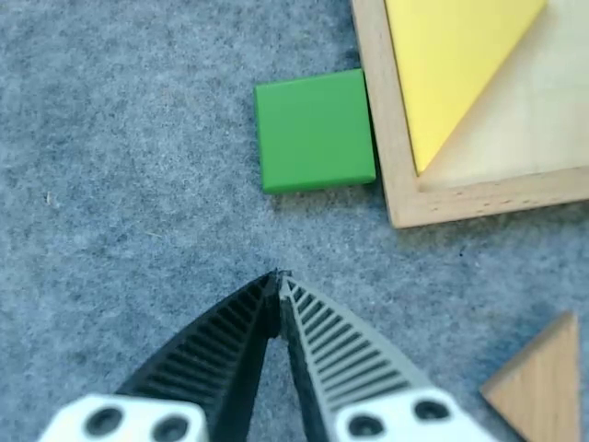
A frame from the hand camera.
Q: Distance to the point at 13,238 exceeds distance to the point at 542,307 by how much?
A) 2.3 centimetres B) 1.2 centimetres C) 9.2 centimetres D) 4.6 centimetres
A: A)
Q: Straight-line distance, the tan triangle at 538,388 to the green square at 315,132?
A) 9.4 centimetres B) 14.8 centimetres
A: A)
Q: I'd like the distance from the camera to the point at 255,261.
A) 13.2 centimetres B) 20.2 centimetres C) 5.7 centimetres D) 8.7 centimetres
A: A)
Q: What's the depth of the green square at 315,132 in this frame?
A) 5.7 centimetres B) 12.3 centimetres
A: B)
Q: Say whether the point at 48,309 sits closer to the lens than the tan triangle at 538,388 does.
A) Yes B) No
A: B)
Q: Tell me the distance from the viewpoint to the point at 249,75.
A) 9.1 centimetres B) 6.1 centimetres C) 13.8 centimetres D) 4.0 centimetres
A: C)
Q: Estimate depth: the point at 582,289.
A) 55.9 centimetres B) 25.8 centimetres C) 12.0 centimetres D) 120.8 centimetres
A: C)
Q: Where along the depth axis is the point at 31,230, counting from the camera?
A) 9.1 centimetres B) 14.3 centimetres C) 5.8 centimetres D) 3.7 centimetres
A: B)
